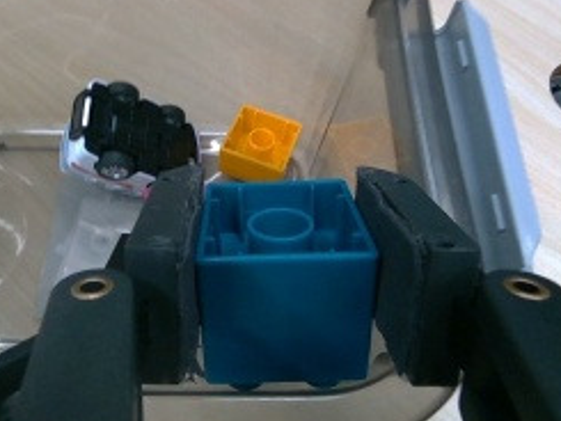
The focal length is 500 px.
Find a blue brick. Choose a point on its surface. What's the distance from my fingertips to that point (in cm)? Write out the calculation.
Where the fingertips would meet: at (276, 202), depth ≈ 11.2 cm
Blue brick: at (287, 282), depth ≈ 8.4 cm
Forward = object depth - fingertip depth = 8.4 - 11.2 = -2.8 cm
Right of the fingertips ≈ 0.0 cm
Down from the fingertips ≈ 1.2 cm
Total distance = √(forward² + right² + down²) = √((-2.8)² + 0.0² + 1.2²) = 3.0 cm
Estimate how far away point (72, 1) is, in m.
0.235
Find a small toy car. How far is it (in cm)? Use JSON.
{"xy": [129, 133], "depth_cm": 22.0}
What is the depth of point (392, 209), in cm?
8.5
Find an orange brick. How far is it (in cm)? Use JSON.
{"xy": [262, 143], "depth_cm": 24.2}
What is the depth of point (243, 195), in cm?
10.4
